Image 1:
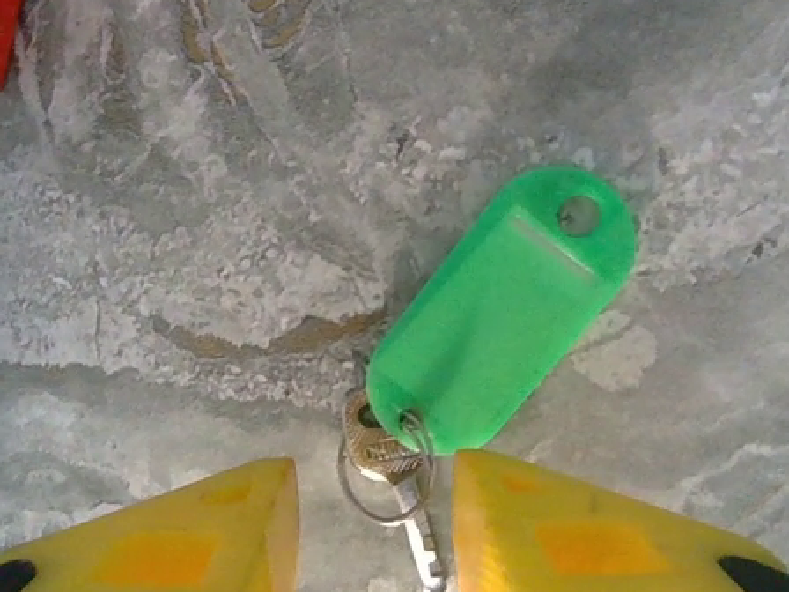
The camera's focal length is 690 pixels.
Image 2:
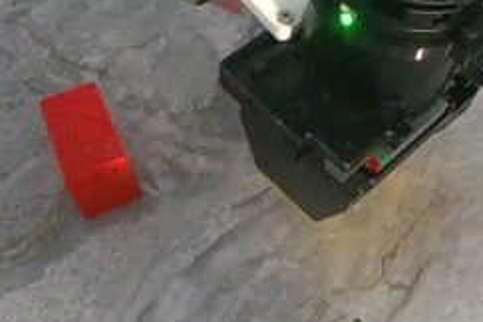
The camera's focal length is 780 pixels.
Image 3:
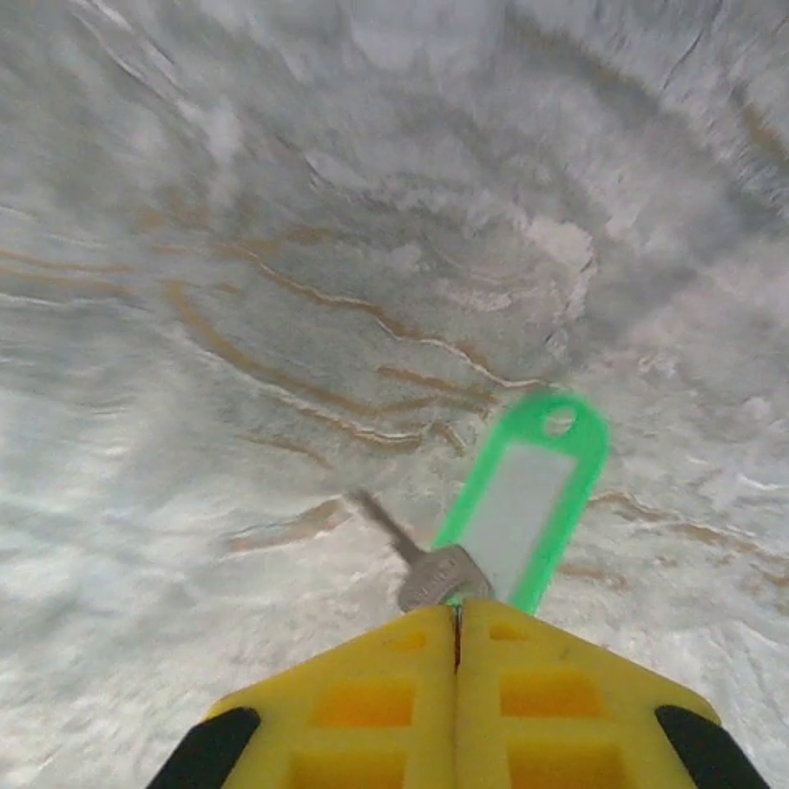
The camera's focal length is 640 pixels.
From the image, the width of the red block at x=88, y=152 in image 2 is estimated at 0.03 m.
